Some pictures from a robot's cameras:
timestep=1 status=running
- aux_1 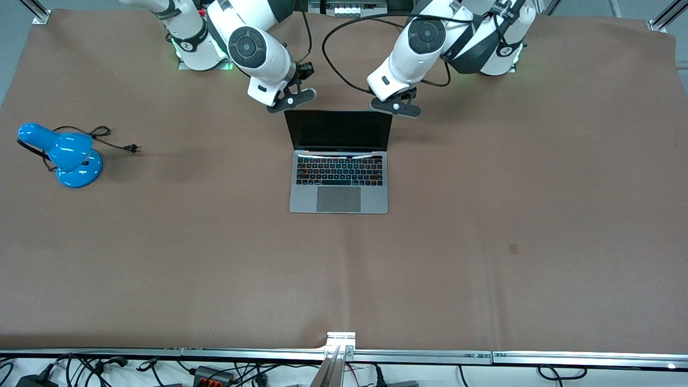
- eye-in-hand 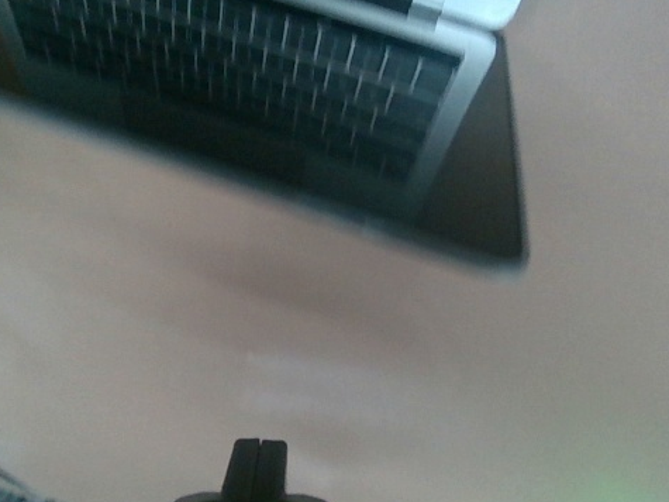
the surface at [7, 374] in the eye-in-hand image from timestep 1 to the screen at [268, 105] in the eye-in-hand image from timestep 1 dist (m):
0.451
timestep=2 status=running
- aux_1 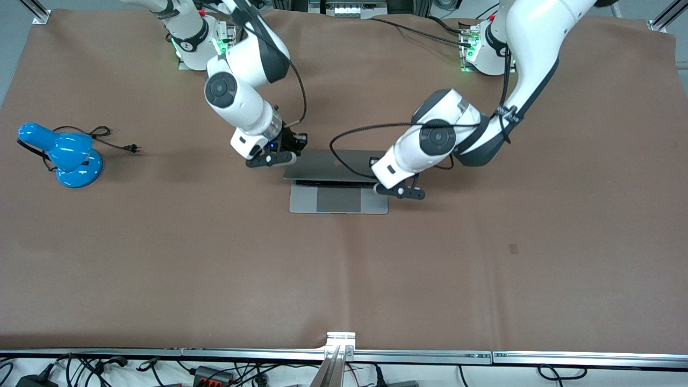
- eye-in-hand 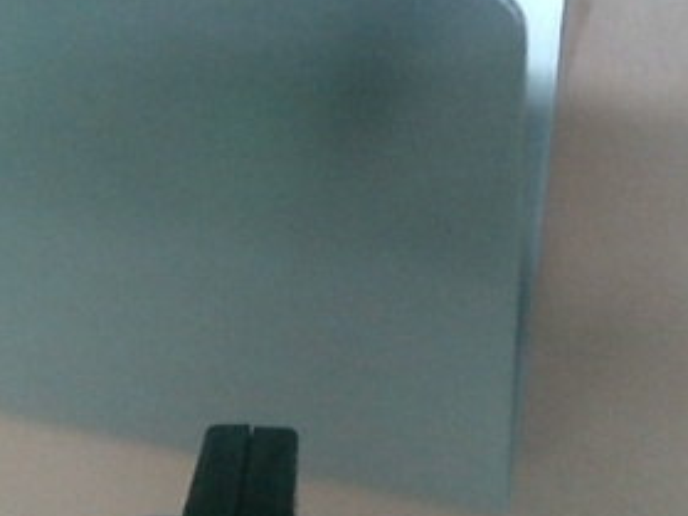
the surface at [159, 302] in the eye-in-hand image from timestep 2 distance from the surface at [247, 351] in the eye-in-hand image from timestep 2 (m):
0.030
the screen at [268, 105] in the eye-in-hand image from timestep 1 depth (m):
0.157
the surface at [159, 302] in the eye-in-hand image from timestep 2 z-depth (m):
0.285
